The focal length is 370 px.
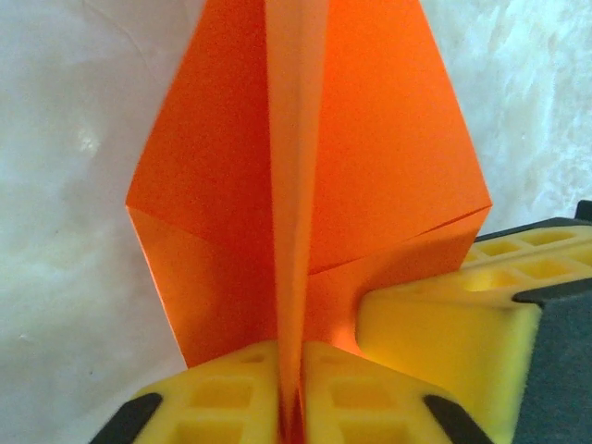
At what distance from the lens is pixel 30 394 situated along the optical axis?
8.0 cm

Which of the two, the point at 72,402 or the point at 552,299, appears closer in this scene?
the point at 552,299

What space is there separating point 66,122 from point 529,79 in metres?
0.23

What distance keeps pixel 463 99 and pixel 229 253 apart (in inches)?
5.39

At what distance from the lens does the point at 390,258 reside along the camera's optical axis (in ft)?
0.30

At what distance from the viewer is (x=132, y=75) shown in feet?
0.27

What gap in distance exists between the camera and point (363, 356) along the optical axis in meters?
0.10

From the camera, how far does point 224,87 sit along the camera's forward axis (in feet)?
0.28

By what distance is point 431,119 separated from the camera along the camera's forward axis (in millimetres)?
89

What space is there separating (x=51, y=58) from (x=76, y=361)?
67mm

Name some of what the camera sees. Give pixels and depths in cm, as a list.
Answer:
- paper plane (379, 157): 8.8 cm

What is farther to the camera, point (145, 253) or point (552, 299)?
point (145, 253)

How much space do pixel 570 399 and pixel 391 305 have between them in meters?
0.04

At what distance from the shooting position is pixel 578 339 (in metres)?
0.06

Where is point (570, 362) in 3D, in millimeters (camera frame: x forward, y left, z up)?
(62, -48, -23)

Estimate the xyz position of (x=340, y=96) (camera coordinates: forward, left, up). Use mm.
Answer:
(84, -12, 30)

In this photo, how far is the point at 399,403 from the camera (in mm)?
62
